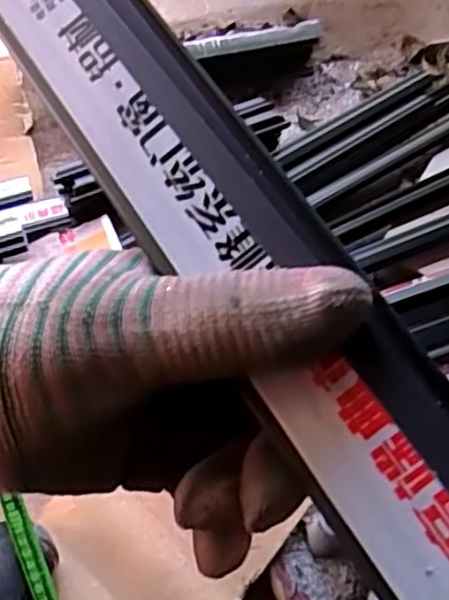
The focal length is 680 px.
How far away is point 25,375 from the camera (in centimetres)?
18.9

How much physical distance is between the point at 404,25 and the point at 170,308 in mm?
961

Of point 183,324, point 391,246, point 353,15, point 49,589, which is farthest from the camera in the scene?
point 353,15

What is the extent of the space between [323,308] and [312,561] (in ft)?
1.686

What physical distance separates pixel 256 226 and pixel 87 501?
52.1 centimetres

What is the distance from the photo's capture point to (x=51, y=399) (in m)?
0.192

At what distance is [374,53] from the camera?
3.232 feet

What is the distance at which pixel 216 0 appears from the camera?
97.1cm

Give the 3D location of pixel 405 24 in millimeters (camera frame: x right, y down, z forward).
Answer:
(278, -421, 996)

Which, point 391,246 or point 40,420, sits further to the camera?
point 391,246

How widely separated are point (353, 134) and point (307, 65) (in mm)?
130

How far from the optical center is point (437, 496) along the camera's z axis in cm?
17.8

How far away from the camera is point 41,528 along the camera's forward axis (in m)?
0.647

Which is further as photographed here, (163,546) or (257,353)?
(163,546)

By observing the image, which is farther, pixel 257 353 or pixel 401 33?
pixel 401 33

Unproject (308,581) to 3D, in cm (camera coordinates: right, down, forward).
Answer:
(7.3, 23.9, 63.0)

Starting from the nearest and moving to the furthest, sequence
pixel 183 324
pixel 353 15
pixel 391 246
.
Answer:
pixel 183 324
pixel 391 246
pixel 353 15

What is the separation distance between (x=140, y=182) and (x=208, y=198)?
25 millimetres

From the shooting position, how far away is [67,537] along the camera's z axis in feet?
2.149

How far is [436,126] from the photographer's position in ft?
3.022

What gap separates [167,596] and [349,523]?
0.497 m

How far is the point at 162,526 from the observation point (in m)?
0.657

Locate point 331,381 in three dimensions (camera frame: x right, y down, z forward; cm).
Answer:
(2.9, 2.2, 19.0)
